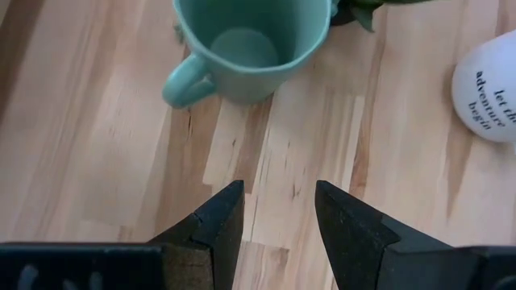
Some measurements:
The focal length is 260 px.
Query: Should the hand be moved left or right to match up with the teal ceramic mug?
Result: Should be left.
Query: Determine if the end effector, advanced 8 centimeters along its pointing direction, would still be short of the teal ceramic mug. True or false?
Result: True
